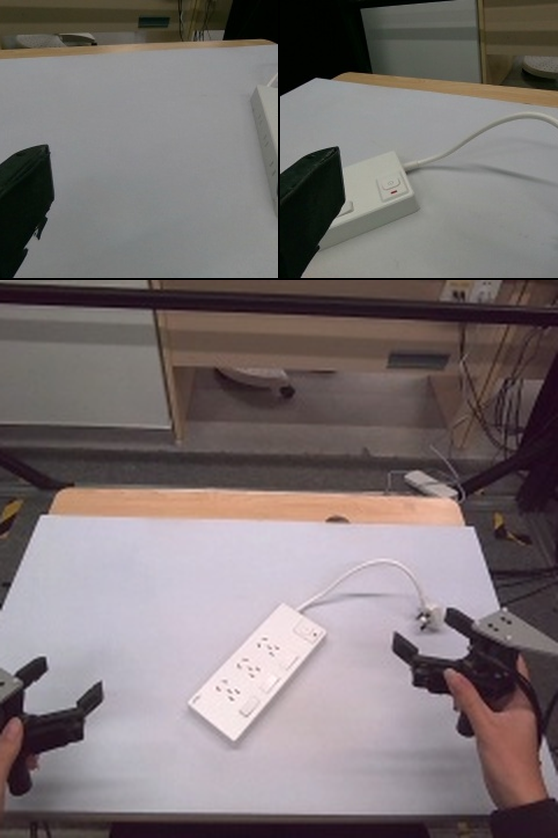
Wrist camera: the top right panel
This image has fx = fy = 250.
Q: What's the distance to the strip at pixel 372,196 from the camera position, in centimetres?
A: That's 26 centimeters.
Q: distance from camera to the spot at 428,260, in centimetres?
A: 22 centimeters, roughly.
Q: Of the spot at 526,92 and the spot at 509,51, which lies nearer to the camera?
A: The spot at 526,92.
Q: How far is the spot at 458,64 from me, looking through this camera, in centimetres?
A: Its depth is about 157 centimeters.
Q: Checking: how far is the spot at 430,258 from my camera right now, in centimetres?
A: 22 centimeters or so.
Q: Which one is closer to the lens, the spot at 487,76 or the spot at 492,266, in this image?
A: The spot at 492,266, by the look of it.
Q: how far is it the spot at 487,76 to the strip at pixel 372,196
(Unit: centimetres)
A: Best guess: 148 centimeters.
